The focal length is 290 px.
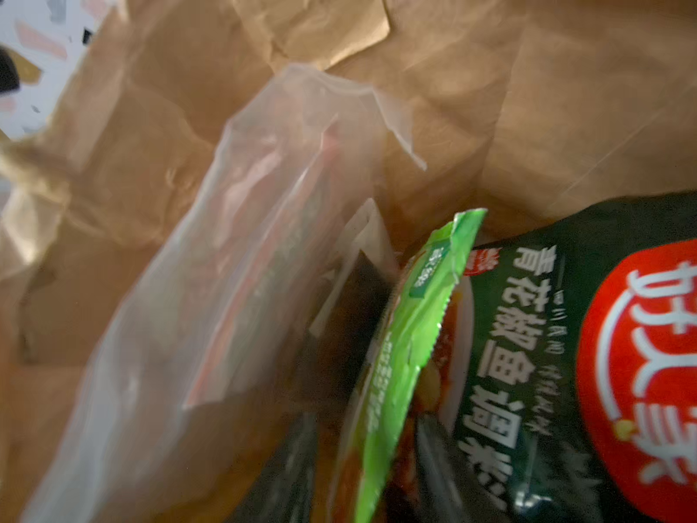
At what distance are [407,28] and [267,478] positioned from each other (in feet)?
0.435

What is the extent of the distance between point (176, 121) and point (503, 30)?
112mm

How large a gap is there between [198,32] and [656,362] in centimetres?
18.9

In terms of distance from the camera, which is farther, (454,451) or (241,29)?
(241,29)

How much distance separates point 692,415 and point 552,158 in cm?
10.8

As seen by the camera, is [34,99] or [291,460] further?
[34,99]

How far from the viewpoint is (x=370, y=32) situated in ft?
0.334

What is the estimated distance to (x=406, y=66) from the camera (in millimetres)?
113

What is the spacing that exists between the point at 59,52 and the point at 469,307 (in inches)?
20.63

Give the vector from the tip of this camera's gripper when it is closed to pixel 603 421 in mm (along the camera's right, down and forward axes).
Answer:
(93, 8, 13)

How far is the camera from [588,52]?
0.300 feet

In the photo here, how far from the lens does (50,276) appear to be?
77 mm

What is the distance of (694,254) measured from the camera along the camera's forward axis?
0.350 feet

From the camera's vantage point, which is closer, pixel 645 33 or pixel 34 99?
pixel 645 33

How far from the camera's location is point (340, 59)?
0.108 metres

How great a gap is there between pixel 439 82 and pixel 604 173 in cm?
9.0

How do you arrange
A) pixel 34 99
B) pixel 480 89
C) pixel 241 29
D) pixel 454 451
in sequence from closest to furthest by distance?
pixel 454 451
pixel 241 29
pixel 480 89
pixel 34 99

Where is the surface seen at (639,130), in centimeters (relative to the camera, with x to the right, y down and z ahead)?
(11.3, -4.7, 10.6)

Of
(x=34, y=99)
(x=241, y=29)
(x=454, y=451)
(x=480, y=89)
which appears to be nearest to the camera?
(x=454, y=451)

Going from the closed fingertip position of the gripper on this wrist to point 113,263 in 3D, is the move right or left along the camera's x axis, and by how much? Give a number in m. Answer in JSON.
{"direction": "left", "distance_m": 0.073}

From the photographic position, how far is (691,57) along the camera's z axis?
79mm

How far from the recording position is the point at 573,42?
9.1cm

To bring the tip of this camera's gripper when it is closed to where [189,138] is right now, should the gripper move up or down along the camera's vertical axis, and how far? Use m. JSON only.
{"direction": "up", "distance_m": 0.087}

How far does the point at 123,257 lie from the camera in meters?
0.089

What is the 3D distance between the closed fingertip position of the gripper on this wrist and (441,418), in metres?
0.068

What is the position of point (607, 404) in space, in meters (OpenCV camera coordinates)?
(0.102, 0.052, 0.109)

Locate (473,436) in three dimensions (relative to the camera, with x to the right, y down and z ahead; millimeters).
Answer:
(59, 76, 133)
